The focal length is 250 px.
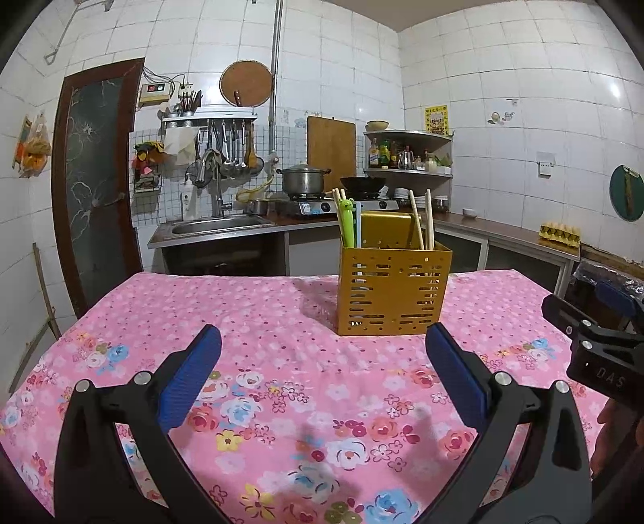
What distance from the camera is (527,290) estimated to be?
1.461 ft

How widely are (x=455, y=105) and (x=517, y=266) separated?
4.650 feet

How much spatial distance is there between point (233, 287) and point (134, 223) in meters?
1.234

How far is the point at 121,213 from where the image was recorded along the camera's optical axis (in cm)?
113.0

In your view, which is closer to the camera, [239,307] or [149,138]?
[239,307]

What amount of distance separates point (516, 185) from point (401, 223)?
1.646m

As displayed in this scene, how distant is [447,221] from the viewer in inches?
54.52

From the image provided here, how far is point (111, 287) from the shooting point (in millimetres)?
1199

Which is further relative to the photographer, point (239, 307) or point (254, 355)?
point (239, 307)

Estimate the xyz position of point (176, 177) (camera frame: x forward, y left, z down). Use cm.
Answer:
(125.8, 87.5, -47.4)

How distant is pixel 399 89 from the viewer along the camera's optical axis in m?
1.939

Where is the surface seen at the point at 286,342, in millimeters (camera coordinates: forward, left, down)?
(315, 46, 114)

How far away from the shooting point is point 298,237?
1199mm

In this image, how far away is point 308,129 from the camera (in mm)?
1601

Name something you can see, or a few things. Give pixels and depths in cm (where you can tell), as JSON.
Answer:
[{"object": "pot", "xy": [304, 181], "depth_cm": 132.4}, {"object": "yellow slotted utensil holder", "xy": [393, 290], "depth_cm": 31.8}, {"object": "green frog-topped utensil", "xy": [346, 220], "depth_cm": 35.4}, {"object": "sink", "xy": [217, 226]}, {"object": "pink floral tablecloth", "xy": [258, 323], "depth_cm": 35.5}]

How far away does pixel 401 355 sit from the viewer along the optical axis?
292mm

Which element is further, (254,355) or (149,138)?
(149,138)

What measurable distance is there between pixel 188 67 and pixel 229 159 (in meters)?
0.746
